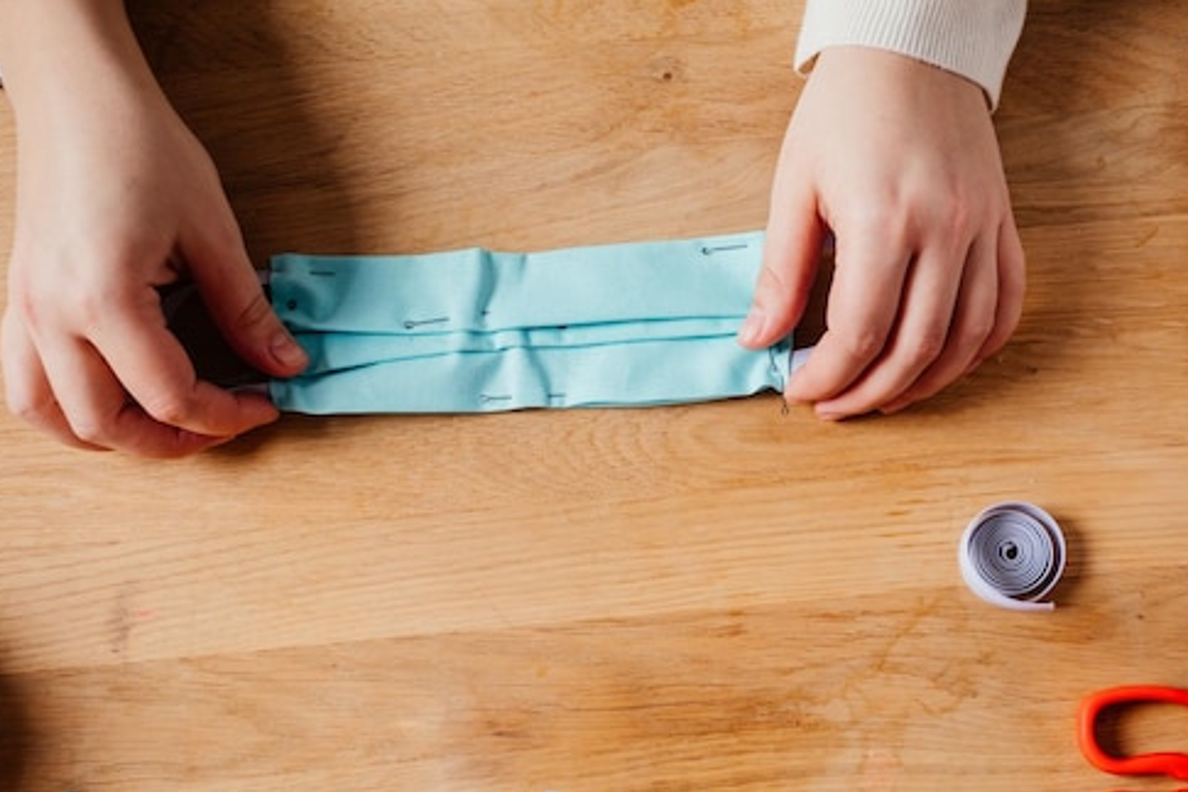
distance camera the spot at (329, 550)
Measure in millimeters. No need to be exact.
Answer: 706 millimetres
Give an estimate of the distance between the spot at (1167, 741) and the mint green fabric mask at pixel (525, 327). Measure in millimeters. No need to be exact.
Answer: 290 millimetres
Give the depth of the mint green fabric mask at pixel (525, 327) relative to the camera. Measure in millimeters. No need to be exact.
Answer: 707 millimetres
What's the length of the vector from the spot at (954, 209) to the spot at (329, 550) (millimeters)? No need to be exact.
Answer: 267 millimetres
